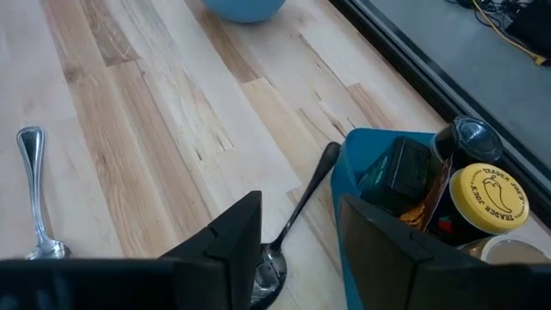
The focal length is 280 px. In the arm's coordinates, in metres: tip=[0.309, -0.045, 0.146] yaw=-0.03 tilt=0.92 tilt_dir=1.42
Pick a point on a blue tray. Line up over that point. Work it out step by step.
Blue tray: pixel (366, 143)
Going straight down, the gripper lands at: (263, 269)
Gap right in the picture ≈ 0.093 m
Gap up in the picture ≈ 0.110 m
Picture right, in the arm's axes = (cos(yaw), sin(yaw)) = (cos(-0.03), sin(-0.03)) = (1.000, -0.030)
Picture up, in the arm's axes = (-sin(yaw), cos(yaw)) = (0.030, 1.000)
Move = gap right * picture right + gap up * picture up = 0.093 * (1.000, -0.030) + 0.110 * (0.030, 1.000) = (0.096, 0.107) m
New position = tip + move = (0.309, -0.045) + (0.096, 0.107) = (0.405, 0.062) m
Distance to move = sqrt(0.096^2 + 0.107^2) = 0.144 m
Lined up to begin with (within 0.02 m)? 0.144 >= 0.02, so no
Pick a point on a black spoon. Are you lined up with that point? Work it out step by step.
Black spoon: pixel (270, 275)
Going straight down, the gripper lands at: (263, 269)
Gap right in the picture ≈ 0.006 m
Gap up in the picture ≈ -0.005 m
Picture right, in the arm's axes = (cos(yaw), sin(yaw)) = (cos(-0.03), sin(-0.03)) = (1.000, -0.030)
Picture up, in the arm's axes = (-sin(yaw), cos(yaw)) = (0.030, 1.000)
Move = gap right * picture right + gap up * picture up = 0.006 * (1.000, -0.030) + (-0.005) * (0.030, 1.000) = (0.006, -0.005) m
New position = tip + move = (0.309, -0.045) + (0.006, -0.005) = (0.315, -0.050) m
Distance to move = sqrt(0.006^2 + (-0.005)^2) = 0.008 m
Lined up (within 0.02 m)? 0.008 < 0.02, so yes
